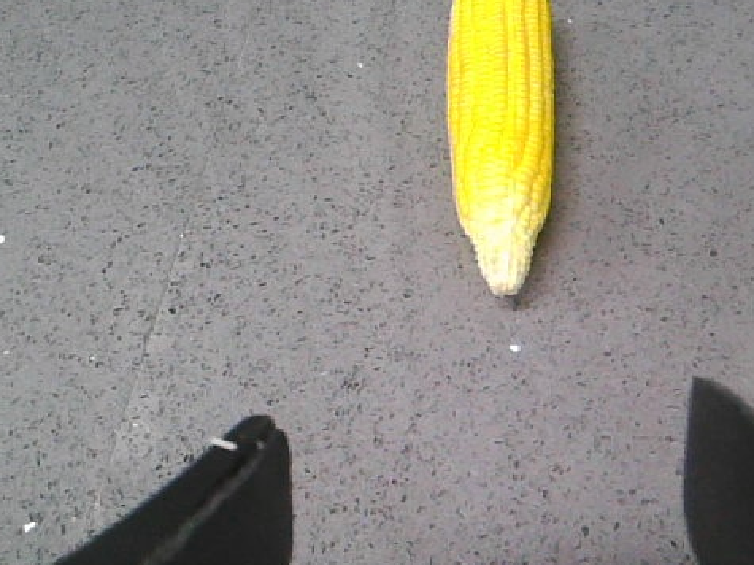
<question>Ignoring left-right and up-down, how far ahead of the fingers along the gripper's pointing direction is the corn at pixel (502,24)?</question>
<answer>28.3 centimeters.</answer>
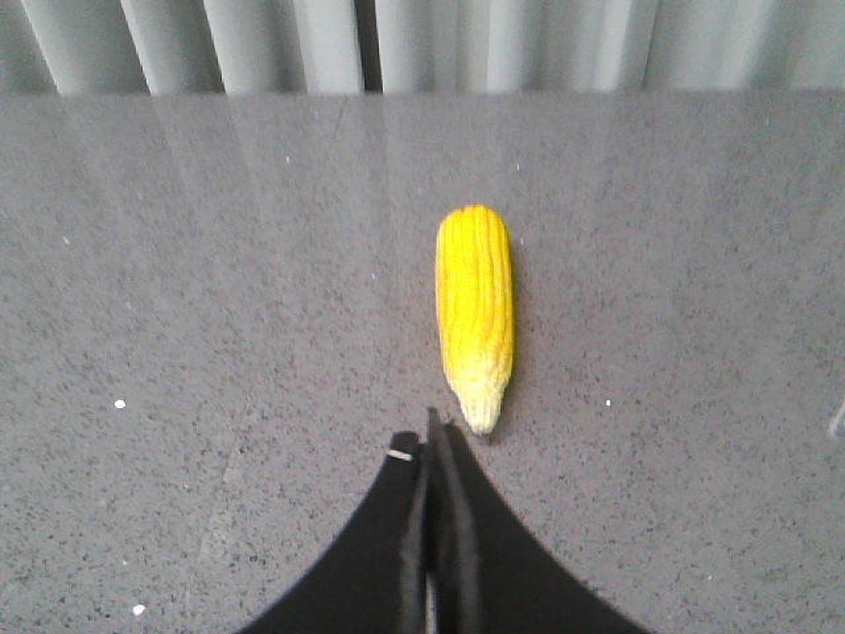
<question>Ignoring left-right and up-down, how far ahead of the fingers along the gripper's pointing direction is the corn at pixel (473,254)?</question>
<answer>31.2 centimeters.</answer>
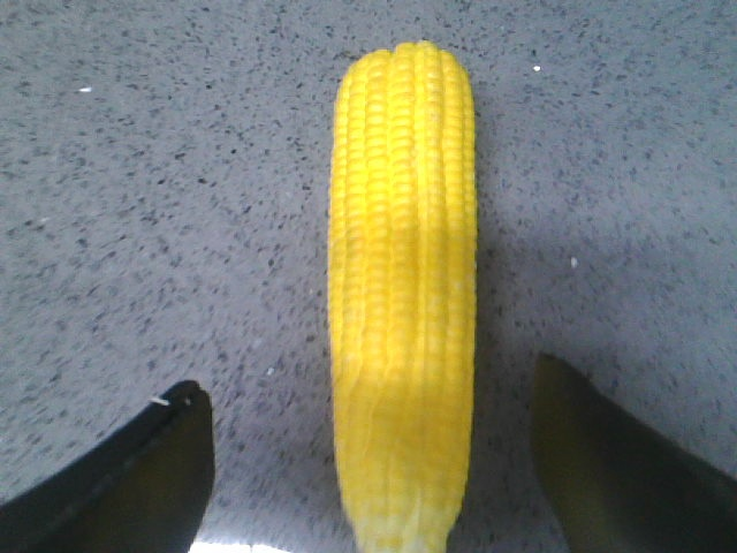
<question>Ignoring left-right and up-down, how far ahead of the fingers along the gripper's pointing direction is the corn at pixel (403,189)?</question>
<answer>7.6 centimeters.</answer>
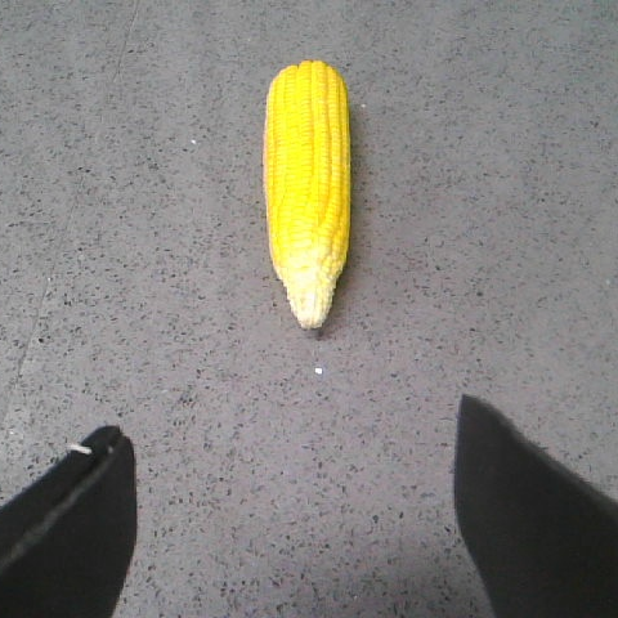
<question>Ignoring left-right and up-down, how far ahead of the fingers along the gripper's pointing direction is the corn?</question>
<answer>25.1 centimeters.</answer>
